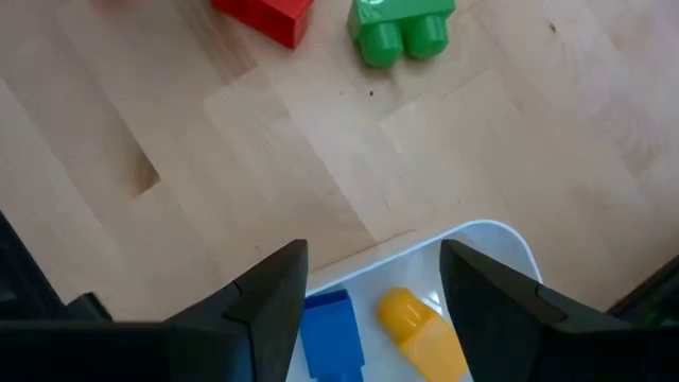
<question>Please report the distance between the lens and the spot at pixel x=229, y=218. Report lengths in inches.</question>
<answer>Around 8.9in.</answer>
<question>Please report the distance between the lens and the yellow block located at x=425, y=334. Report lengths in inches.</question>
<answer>Around 8.2in.</answer>
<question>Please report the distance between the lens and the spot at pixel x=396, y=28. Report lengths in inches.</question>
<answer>Around 8.5in.</answer>
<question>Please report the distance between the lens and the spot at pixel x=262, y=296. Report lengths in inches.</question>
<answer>Around 2.6in.</answer>
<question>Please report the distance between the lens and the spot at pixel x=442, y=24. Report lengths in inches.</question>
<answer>Around 8.6in.</answer>
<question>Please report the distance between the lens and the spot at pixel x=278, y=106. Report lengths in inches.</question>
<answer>Around 9.2in.</answer>
